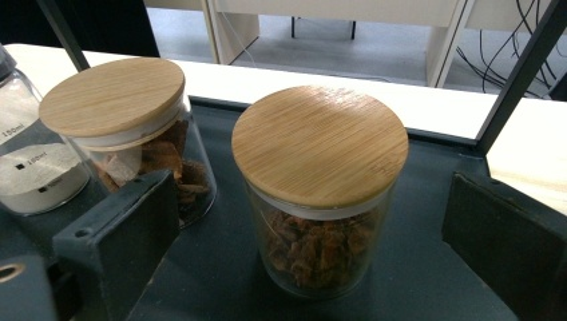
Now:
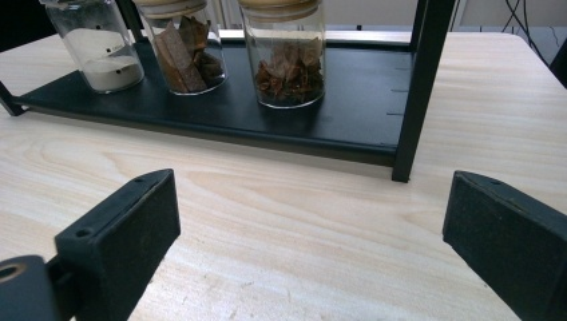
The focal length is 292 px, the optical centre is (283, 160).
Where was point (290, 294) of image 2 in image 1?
out of view
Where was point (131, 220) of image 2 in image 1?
on the gripper
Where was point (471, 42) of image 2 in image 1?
[542, 120]
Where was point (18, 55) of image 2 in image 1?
out of view
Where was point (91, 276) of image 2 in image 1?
on the gripper
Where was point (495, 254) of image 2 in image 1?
on the gripper
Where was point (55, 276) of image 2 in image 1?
on the gripper
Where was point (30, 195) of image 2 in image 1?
out of view
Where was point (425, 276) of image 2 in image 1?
out of view
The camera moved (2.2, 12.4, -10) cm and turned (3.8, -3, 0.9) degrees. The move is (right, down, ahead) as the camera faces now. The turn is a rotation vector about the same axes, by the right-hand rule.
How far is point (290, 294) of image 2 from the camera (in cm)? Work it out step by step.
In image 1: out of view, so can't triangulate
Depth by eye ≈ 13.5 cm
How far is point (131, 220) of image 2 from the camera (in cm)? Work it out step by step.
In image 1: it moves with the camera, so can't triangulate
Depth by eye ≈ 5.9 cm
